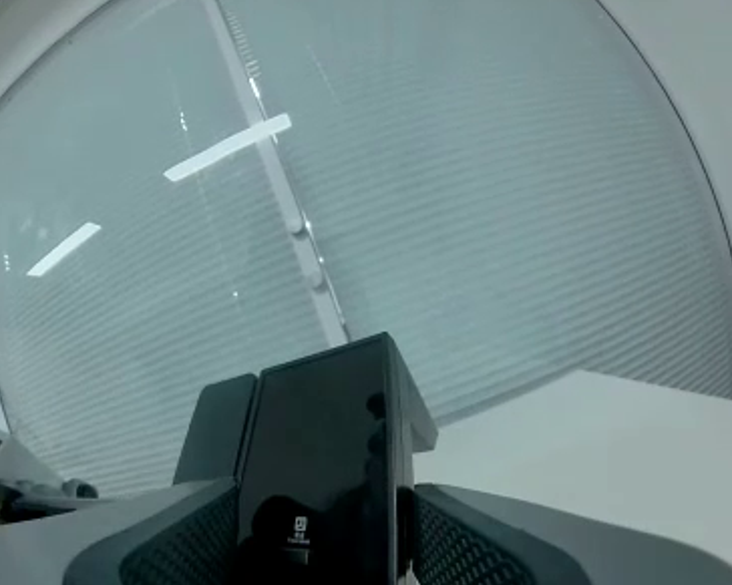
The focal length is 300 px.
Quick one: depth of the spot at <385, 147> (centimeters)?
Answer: About 57.5cm
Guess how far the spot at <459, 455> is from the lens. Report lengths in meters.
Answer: About 0.410m
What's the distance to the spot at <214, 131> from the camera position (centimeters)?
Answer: About 57.6cm
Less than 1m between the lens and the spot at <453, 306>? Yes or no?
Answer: Yes
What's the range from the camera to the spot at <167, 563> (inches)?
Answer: About 2.0in
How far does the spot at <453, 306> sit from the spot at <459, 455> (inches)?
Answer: About 10.0in
